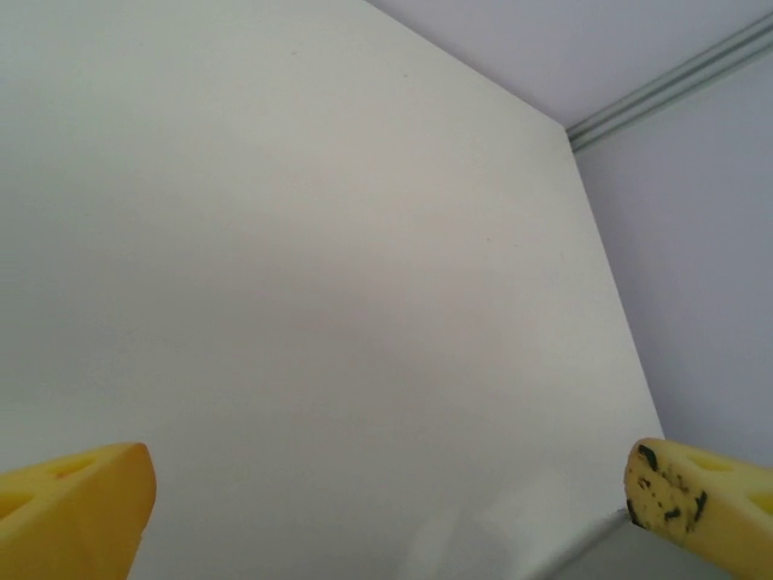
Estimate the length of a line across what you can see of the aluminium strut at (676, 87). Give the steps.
True size ≈ 4.0 cm
Endpoints: (667, 72), (682, 97)
Apparent size = √((682 - 667)² + (97 - 72)²) = 29 px
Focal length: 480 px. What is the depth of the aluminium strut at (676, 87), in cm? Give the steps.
Depth = focal length × true size / apparent size = 480 × 4.0 / 29 = 66.2 cm
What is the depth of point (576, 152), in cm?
75.2
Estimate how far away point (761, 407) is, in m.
0.58
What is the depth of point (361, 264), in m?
0.32
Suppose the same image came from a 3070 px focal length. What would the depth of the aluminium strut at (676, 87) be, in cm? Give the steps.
Depth = focal length × true size / apparent size = 3070 × 4.0 / 29 = 423.4 cm
